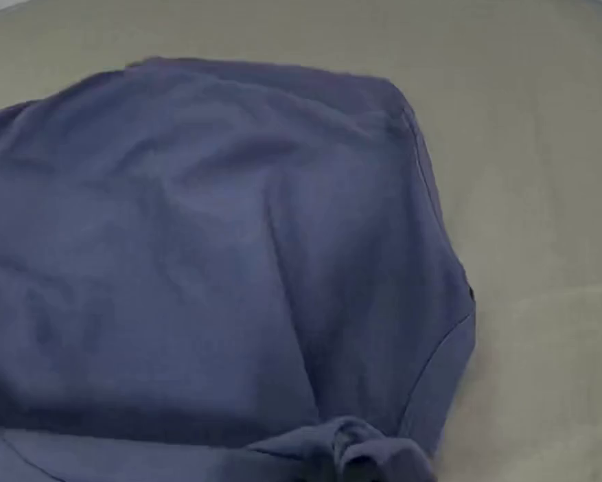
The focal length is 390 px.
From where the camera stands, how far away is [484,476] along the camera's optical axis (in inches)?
5.04

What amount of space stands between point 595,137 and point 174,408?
337 millimetres

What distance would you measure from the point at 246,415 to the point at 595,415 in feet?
0.530

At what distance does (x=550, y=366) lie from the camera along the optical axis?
0.495ft

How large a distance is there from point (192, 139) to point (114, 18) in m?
0.374

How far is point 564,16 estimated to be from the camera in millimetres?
425

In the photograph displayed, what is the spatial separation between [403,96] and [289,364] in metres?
0.200

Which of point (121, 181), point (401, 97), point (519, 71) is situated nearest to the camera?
point (121, 181)

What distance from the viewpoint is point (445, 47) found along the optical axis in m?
0.326

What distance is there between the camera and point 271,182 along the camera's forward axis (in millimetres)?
204

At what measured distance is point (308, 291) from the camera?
17.8cm

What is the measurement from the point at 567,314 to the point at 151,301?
0.209m

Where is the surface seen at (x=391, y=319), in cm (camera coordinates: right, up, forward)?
(4.1, -3.5, 16.9)

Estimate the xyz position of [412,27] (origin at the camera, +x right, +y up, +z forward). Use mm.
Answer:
(107, 223, 355)

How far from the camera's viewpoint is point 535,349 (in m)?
0.157

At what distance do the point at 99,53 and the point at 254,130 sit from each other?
284 millimetres

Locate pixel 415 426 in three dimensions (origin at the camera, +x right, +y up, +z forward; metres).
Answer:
(0.046, -0.076, 0.143)

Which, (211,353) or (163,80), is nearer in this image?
(211,353)

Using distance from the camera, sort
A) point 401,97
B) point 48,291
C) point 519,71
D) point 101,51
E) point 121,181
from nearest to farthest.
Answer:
point 48,291, point 121,181, point 401,97, point 519,71, point 101,51

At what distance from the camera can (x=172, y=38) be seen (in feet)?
1.198

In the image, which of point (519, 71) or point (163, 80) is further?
point (519, 71)

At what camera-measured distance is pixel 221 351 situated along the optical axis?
0.541 feet

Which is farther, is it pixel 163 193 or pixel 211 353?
pixel 163 193
